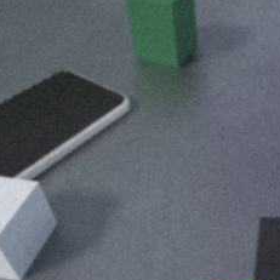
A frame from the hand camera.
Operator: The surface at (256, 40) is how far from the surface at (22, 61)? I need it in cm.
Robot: 20cm.
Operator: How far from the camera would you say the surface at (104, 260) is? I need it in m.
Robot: 0.21m.
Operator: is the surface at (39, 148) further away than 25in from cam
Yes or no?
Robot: No.
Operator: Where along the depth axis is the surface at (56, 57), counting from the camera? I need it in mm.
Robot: 370mm.
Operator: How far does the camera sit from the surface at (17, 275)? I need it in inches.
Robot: 8in.
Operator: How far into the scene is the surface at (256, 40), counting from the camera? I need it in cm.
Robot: 35cm.
